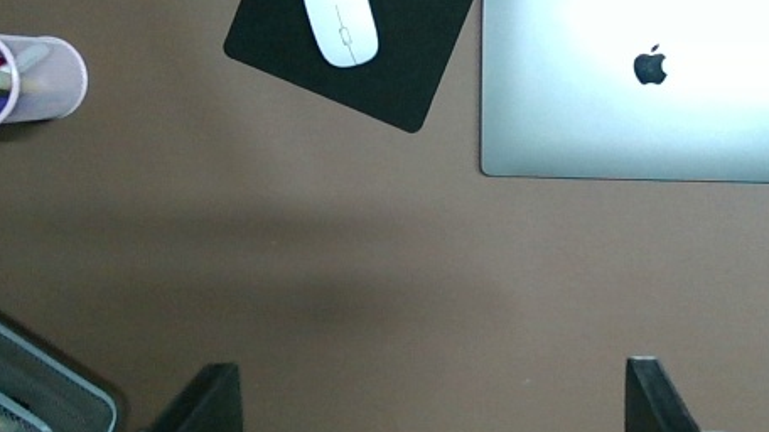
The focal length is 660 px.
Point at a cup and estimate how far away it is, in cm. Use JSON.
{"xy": [51, 90], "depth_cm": 61.5}
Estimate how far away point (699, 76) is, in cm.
59.2
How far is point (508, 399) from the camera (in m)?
0.632
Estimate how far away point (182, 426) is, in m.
0.121
